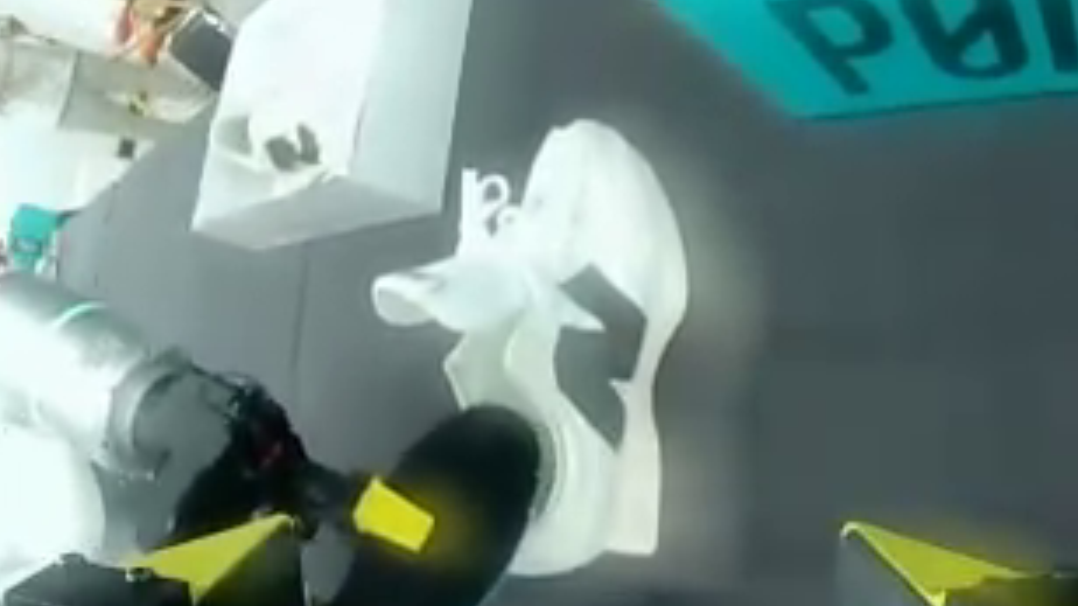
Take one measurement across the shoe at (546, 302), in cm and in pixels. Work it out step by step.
Actual span ~ 24.1 cm
Edges: (483, 175), (656, 523)
Span in pixels = sqrt((656 - 483)**2 + (523 - 175)**2) = 389 px
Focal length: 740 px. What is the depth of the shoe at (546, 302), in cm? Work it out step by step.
Distance = focal length * actual span / span in pixels = 740 * 24.1 / 389 = 45.8 cm
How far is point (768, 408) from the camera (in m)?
0.408
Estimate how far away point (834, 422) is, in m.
0.379
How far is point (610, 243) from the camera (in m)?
0.448
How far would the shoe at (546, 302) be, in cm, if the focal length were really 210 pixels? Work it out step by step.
Distance = focal length * actual span / span in pixels = 210 * 24.1 / 389 = 13.0 cm
